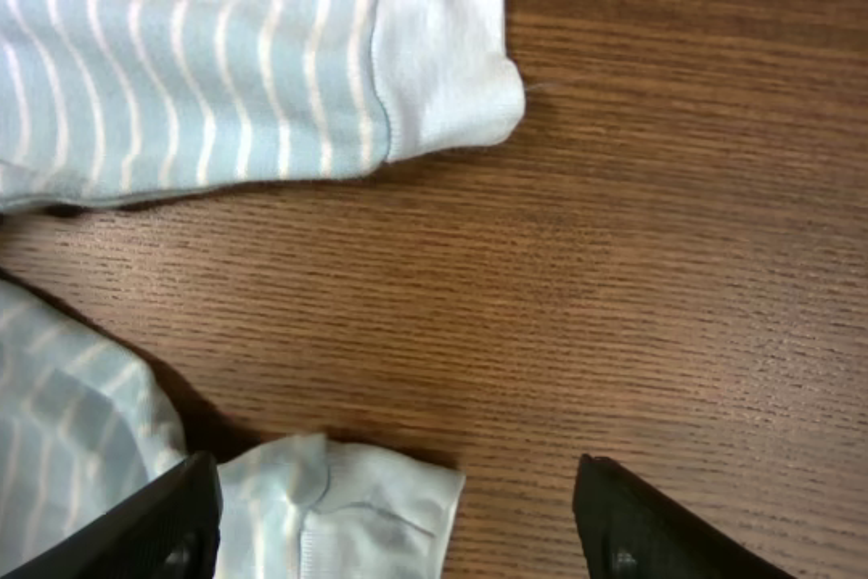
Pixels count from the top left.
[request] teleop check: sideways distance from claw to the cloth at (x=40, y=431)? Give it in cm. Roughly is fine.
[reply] 10 cm to the left
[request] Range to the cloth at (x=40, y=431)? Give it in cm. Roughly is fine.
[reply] ~13 cm
